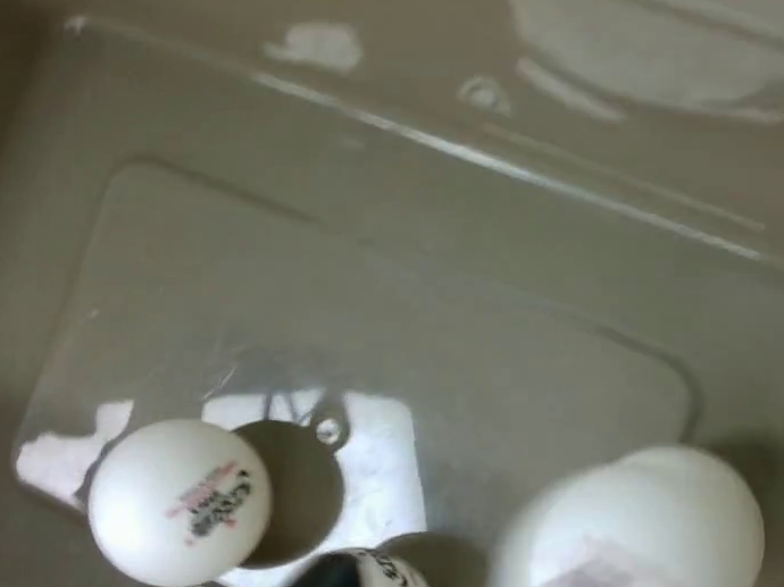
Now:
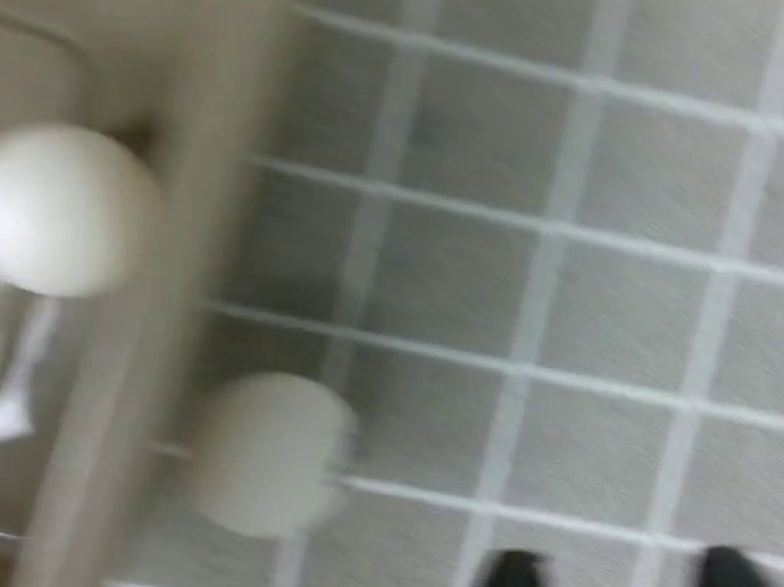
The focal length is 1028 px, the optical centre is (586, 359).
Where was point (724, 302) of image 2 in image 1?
out of view
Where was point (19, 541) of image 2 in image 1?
out of view
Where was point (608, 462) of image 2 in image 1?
out of view
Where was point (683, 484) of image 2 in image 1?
out of view
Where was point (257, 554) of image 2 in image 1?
out of view
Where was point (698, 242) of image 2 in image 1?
out of view
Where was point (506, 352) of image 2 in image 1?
out of view
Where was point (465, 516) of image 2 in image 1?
out of view
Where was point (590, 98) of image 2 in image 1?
out of view
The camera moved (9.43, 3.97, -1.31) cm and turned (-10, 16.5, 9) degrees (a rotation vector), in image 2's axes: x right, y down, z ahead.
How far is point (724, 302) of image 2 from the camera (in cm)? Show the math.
In image 1: out of view, so can't triangulate
Depth ≈ 28.3 cm
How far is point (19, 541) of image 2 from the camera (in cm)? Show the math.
In image 1: out of view, so can't triangulate
Depth ≈ 27.4 cm
